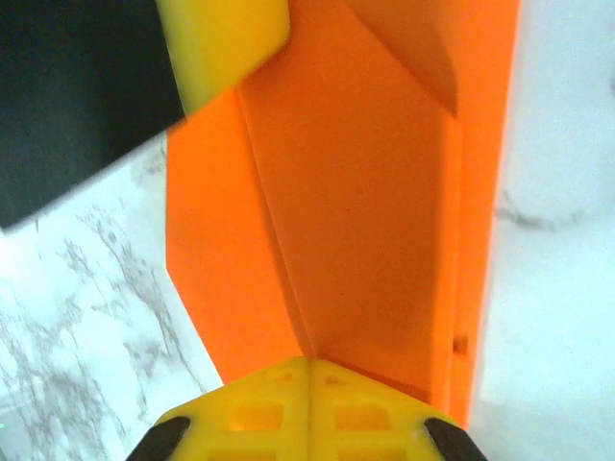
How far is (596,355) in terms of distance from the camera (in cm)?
6.0

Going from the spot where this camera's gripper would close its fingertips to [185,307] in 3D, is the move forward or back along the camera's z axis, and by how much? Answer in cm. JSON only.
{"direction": "forward", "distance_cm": 3.1}

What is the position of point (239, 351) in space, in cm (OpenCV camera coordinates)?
(-2.0, 3.4, 11.0)

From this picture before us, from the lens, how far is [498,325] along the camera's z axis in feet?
0.224

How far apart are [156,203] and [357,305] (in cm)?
8.2

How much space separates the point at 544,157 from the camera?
0.061 m

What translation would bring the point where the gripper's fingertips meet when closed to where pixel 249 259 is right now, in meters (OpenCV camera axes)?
(-0.016, -0.029, 0.009)

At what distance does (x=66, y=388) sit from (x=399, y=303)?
20.1 cm

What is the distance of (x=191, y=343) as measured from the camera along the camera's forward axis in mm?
126

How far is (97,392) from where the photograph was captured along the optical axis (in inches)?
6.91

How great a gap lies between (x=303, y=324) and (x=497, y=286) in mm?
45

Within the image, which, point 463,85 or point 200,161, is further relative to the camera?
point 200,161

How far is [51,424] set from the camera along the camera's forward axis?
219 mm

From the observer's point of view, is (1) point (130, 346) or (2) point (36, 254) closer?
(1) point (130, 346)

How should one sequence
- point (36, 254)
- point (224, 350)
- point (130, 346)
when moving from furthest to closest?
point (36, 254), point (130, 346), point (224, 350)

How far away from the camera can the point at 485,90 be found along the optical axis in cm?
6.3

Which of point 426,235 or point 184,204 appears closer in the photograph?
point 426,235

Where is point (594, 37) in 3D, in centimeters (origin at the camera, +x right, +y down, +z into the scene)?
(4.3, -2.9, 5.6)

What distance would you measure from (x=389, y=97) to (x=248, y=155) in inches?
1.62

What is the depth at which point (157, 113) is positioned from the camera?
2.41 inches

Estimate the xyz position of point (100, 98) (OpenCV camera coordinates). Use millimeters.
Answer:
(-32, -21, 57)

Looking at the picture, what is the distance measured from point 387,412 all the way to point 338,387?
0.011 meters

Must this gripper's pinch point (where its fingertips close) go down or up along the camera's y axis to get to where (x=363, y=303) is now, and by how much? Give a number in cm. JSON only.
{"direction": "up", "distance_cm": 2.1}

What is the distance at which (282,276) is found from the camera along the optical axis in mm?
96

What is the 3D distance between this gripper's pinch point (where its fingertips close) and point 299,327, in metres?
0.013

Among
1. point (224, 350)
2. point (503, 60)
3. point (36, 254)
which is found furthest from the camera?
point (36, 254)

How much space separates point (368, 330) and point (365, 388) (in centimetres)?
1.2
